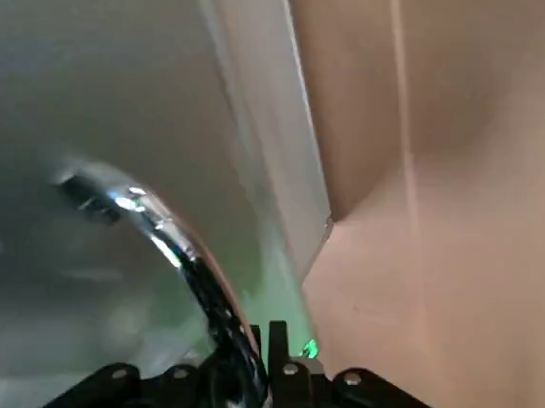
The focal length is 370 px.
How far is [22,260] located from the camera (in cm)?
12.1

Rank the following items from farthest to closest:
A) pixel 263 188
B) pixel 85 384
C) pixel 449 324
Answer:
pixel 449 324 → pixel 263 188 → pixel 85 384

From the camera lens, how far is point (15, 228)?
0.118 metres

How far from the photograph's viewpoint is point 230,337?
0.120m

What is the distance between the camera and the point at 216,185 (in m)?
0.201

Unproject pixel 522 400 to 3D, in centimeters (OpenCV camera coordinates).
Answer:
(26.6, 21.0, 38.1)

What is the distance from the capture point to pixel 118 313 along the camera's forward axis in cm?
15.1

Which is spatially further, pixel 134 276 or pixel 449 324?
pixel 449 324

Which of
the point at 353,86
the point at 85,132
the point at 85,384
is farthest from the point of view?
the point at 353,86

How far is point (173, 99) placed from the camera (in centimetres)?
17.1

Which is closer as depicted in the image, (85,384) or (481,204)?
(85,384)

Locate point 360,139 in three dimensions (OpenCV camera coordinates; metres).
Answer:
(0.072, -0.053, 0.300)

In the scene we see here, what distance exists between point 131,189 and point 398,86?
0.669 feet

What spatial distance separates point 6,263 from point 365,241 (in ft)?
0.982

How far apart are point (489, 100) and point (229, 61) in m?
0.170

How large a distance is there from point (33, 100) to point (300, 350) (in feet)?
0.801

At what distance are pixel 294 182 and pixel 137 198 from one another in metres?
0.166

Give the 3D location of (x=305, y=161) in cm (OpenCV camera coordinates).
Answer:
(2.7, -3.4, 29.6)

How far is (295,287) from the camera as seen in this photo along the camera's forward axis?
28.2 cm

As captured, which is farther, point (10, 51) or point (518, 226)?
point (518, 226)

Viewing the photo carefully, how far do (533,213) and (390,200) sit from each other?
4.13 inches

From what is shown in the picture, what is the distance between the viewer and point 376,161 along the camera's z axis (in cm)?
30.5

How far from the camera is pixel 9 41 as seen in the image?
0.113 meters
